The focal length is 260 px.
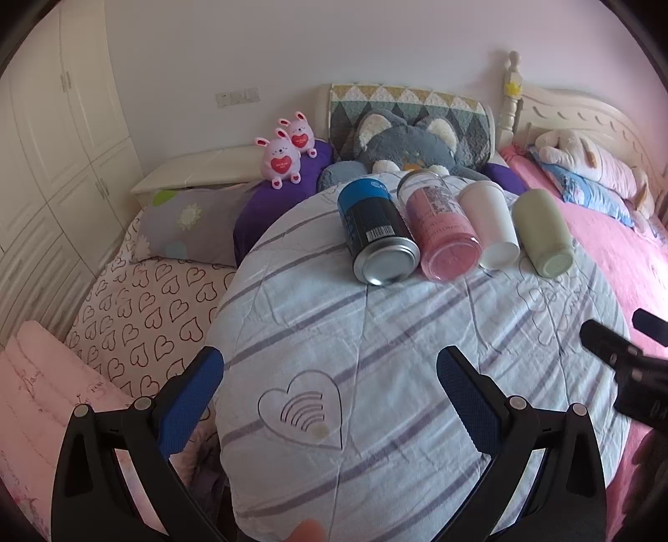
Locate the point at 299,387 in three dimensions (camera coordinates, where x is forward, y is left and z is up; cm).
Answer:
(18.8, 2.3, -8.9)

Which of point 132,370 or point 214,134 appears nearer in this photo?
point 132,370

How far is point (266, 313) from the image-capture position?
0.237 metres

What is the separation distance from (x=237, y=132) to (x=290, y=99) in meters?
0.364

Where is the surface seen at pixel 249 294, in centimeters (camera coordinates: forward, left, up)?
(25.5, 8.1, -2.1)

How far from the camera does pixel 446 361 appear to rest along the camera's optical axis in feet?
0.327

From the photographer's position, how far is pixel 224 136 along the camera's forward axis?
122.2cm

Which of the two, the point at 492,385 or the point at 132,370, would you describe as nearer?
the point at 492,385

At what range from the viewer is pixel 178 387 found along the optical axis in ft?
0.240

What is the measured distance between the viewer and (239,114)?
1.118 meters

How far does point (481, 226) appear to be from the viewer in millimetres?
246

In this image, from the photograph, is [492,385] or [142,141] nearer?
[492,385]

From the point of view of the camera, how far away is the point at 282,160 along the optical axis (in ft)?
2.140

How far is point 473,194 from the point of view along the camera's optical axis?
0.266 metres

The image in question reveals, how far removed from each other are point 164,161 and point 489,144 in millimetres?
1901

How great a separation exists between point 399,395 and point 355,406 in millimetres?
35

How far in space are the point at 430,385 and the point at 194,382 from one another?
0.173 metres

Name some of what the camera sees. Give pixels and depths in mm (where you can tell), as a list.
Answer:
- heart-print sheet [146,309]: 782 mm
- striped quilt [376,375]: 192 mm
- pale green cup [543,232]: 231 mm
- white cup [493,225]: 238 mm
- blue-black can [376,234]: 220 mm
- headboard [585,109]
